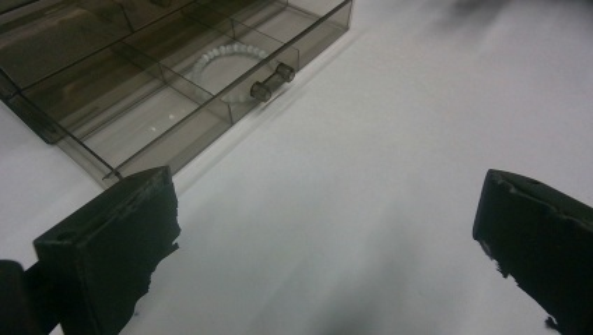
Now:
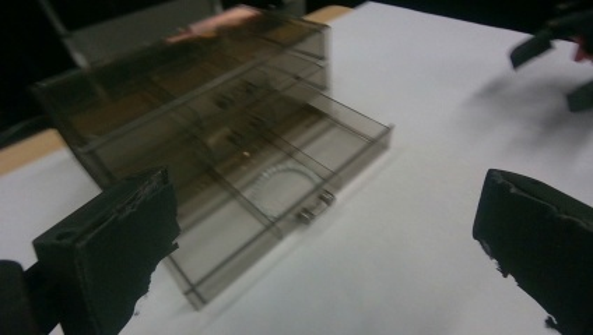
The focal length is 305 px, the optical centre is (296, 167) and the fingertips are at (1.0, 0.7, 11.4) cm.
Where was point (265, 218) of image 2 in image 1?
[207, 94]
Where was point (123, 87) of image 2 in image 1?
out of view
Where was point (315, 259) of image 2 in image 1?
[276, 141]
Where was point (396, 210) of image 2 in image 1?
[364, 86]
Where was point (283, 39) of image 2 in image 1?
out of view
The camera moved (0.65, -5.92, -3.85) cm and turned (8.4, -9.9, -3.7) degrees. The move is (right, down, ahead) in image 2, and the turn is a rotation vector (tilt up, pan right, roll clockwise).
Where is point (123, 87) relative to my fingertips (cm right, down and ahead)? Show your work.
In image 1: out of view, so can't triangulate
Depth by eye ~ 29.3 cm
Right of the camera ~ -16.8 cm
Down from the camera ~ -7.8 cm
Offset = (right, down, depth) - fingertips = (-16.8, -7.8, 29.3) - (1.0, 0.7, 11.4) = (-17.8, -8.5, 17.9) cm
Between the fingers? no
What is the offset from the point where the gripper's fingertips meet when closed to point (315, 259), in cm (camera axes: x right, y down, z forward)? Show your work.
In image 1: (276, 141)
Lens distortion: small
With the camera's turn undone = (276, 141) rotated by (-8.4, 9.9, 3.7) degrees = (329, 186)
Parallax in y = 186 - 259 = -73 px
Pixels from centre = 186 - 167 = 19 px
Depth = (focal length * move down - pixels from centre * move ahead) / parallax = (305 * (-5.92) - 19 * (-3.85)) / (-73) = (-1805.6 - (-73.15)) / (-73) = -1732.45 / (-73) = 23.7 cm
Right of the camera = (x - centre x) * depth / focal length = (315 - 296) * 23.7 / 305 = 1.5 cm
Down from the camera = (y - centre y) * depth / focal length = (259 - 167) * 23.7 / 305 = 7.1 cm
Offset = (right, down, depth) - fingertips = (1.5, 7.1, 23.7) - (1.0, 0.7, 11.4) = (0.5, 6.4, 12.3) cm
Between the fingers? no
